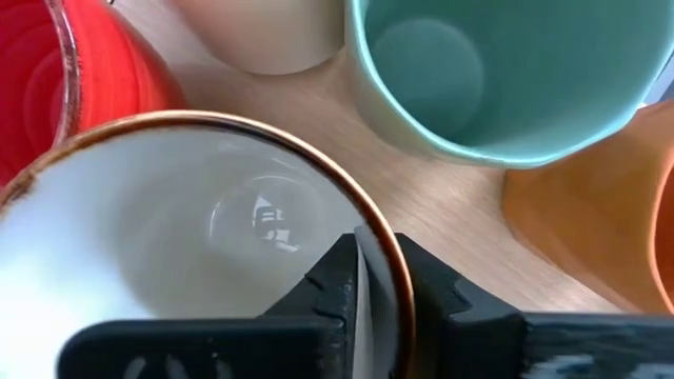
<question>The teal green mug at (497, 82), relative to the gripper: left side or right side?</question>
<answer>right</answer>
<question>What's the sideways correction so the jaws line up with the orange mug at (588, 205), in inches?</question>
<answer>3.0 to the right</answer>
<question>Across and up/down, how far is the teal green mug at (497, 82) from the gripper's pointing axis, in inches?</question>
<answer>2.5 to the right; 1.8 up</answer>
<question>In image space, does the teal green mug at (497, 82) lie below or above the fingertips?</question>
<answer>above</answer>
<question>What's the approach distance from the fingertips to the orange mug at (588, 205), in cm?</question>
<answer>1.4</answer>
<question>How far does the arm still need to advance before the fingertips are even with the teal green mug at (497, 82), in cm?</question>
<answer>7.7</answer>
